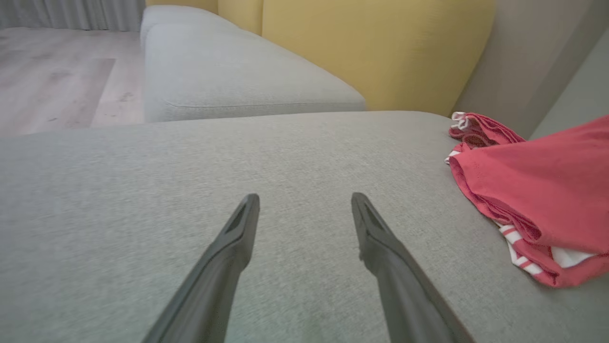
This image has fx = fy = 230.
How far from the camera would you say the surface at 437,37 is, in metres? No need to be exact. 0.57 metres
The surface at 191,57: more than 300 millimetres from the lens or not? yes
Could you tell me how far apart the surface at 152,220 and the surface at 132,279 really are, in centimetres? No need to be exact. 4 centimetres
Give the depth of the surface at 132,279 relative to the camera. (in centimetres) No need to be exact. 13 centimetres
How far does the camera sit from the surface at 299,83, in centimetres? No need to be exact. 58 centimetres
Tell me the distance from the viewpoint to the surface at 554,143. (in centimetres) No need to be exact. 22 centimetres
